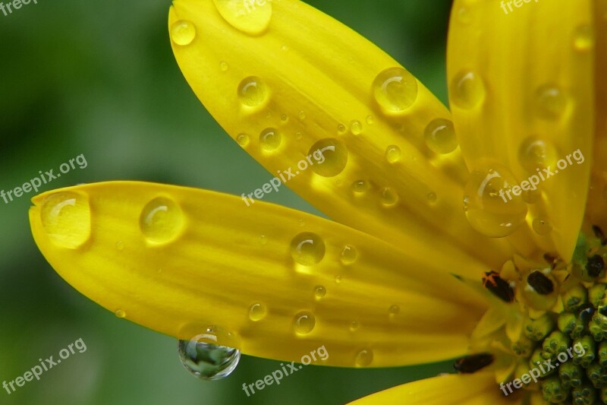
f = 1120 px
depth at the yellow petal at (246, 269) (mm): 62
the yellow petal at (246, 269) physical width (mm): 8
the yellow petal at (246, 269) longest dimension (mm): 25
the small water bead at (493, 200) camera distance (mm): 62
